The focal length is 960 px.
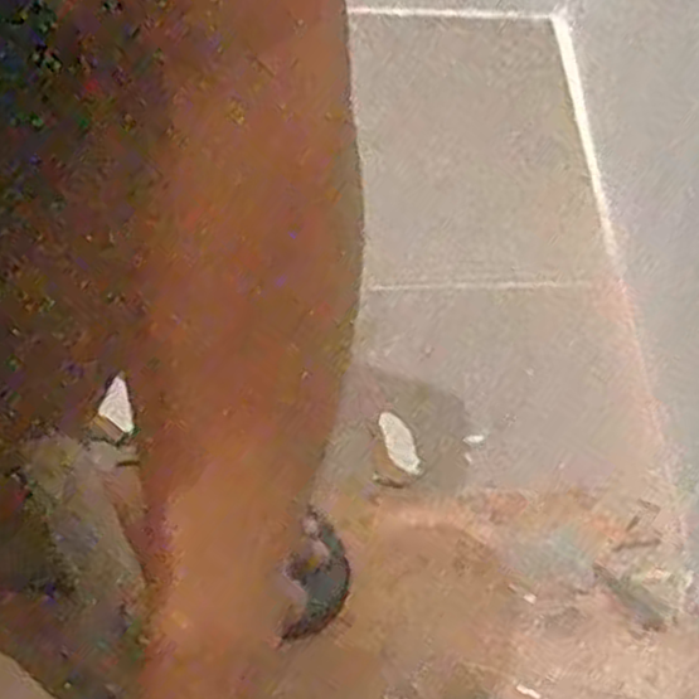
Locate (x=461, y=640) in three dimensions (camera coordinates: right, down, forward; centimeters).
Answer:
(7.7, 20.0, 63.7)

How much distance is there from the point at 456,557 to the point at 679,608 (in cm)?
16.3

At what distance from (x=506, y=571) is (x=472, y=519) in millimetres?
51

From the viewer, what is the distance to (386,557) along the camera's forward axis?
0.691 meters

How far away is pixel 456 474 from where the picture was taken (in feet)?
2.422

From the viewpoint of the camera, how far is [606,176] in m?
0.885

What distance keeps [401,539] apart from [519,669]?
132 mm

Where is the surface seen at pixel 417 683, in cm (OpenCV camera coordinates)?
(4.5, 22.3, 61.7)

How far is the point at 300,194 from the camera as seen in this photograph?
12.19 inches

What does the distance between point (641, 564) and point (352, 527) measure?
21.5 cm

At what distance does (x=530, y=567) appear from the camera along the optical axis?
67.7cm

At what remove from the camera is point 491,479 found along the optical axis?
731mm

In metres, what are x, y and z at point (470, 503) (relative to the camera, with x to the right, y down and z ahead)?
(0.093, 0.119, 0.720)

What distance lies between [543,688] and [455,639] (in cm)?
6.7

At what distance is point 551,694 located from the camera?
2.006 ft

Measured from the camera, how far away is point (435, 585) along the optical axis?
0.670 metres

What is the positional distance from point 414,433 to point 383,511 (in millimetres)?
77

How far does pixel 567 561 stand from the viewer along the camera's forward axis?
26.69 inches
